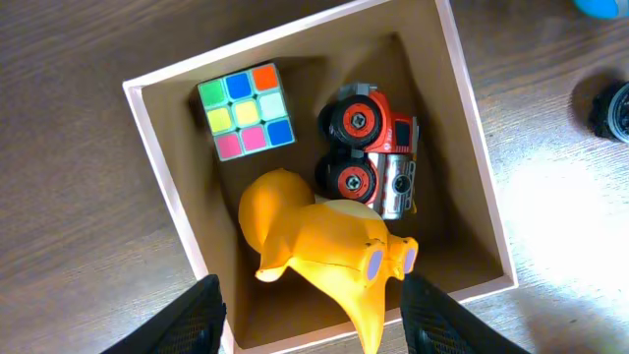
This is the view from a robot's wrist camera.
Query: Roughly where is the yellow-orange toy relative to the camera, in cm? Use x right, y down, z forward for the axes and give x, y, z.
Result: (0.8, 3.9, 20.3)
